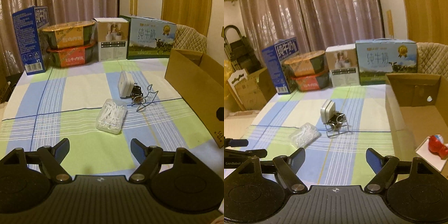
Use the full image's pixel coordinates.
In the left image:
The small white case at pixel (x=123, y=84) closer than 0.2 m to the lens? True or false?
False.
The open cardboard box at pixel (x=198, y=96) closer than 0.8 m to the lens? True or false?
True.
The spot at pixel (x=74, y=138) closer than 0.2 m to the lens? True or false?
False.
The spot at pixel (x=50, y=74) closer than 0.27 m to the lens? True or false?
False.
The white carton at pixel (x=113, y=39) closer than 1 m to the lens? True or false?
True.
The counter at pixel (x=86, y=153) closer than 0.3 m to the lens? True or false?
True.
